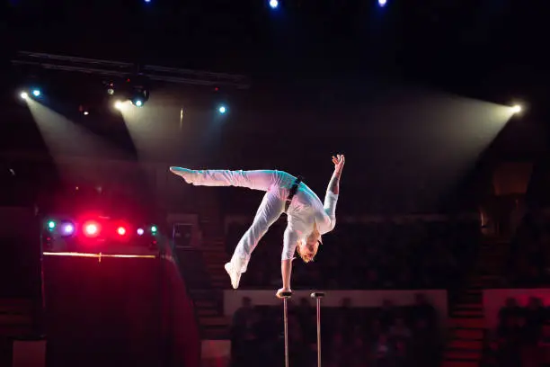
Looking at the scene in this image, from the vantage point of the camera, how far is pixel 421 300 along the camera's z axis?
8367 mm

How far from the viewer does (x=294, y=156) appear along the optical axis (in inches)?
401

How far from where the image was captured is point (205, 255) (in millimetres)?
10539

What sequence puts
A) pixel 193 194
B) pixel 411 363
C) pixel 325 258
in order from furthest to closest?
pixel 193 194
pixel 325 258
pixel 411 363

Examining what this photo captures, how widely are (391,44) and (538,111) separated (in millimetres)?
2820

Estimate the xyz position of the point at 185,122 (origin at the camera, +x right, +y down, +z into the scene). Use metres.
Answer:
(-1.41, -0.95, 9.96)

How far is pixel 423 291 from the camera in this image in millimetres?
8586

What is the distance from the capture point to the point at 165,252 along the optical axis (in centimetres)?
836

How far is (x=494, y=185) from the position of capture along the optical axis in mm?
10773

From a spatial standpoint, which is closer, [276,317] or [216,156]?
[276,317]

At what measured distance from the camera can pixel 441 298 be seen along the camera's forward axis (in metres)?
8.64

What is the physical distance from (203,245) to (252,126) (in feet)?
7.57

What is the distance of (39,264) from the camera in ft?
31.7

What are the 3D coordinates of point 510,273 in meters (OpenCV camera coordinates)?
(3.30, 1.26, 8.86)

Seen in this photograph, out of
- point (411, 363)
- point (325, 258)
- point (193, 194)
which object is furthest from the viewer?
point (193, 194)

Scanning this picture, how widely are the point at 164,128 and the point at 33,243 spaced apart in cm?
268

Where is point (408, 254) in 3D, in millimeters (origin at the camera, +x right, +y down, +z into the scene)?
(1924, 1017, 9133)

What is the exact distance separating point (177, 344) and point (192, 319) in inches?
14.8

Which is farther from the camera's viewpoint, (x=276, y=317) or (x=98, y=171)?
(x=98, y=171)

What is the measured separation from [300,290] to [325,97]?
271cm

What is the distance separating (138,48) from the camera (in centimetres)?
737

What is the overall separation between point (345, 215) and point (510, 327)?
3.07 metres
